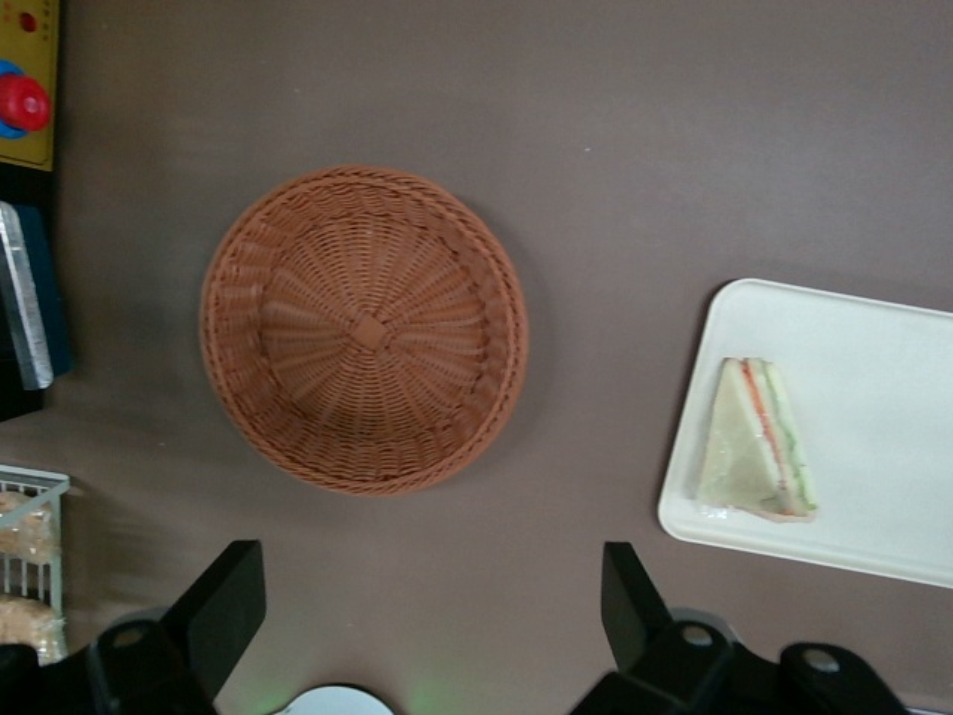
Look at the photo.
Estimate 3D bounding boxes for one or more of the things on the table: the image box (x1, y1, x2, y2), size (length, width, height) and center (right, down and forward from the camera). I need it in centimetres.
brown wicker basket: [201, 165, 527, 495], [28.3, 27.9, 5.9], [-10.1, -2.1, 53.2] cm

